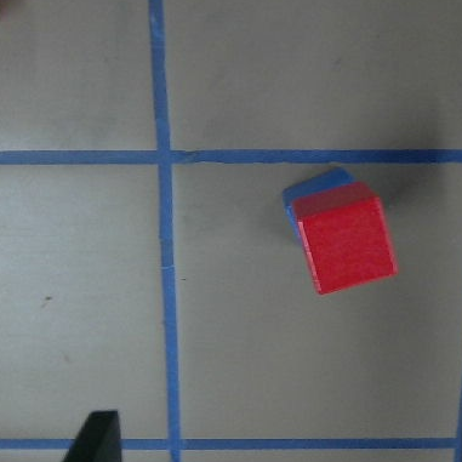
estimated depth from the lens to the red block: 0.324 m.
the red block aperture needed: 0.049 m.
